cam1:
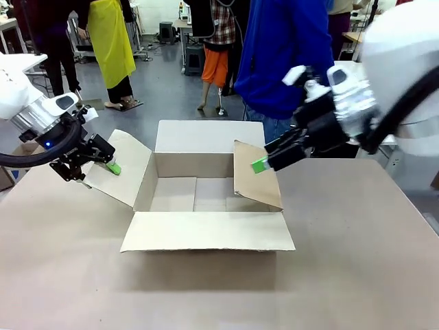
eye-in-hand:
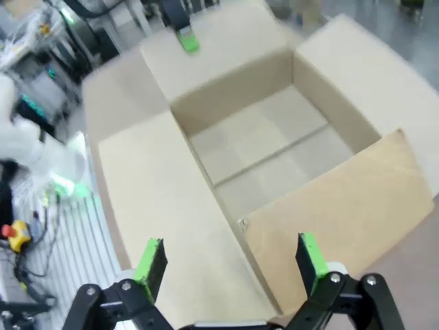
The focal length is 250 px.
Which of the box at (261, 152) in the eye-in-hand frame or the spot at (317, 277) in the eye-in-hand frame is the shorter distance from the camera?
The spot at (317, 277) in the eye-in-hand frame
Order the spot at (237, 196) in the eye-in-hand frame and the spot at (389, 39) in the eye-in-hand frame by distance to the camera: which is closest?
The spot at (237, 196) in the eye-in-hand frame
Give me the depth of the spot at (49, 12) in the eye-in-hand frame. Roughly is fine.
158 cm
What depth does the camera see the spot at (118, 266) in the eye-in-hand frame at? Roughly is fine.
54 cm
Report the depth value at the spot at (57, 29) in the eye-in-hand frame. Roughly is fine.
134 cm
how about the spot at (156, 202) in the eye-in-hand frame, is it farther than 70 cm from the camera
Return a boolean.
False
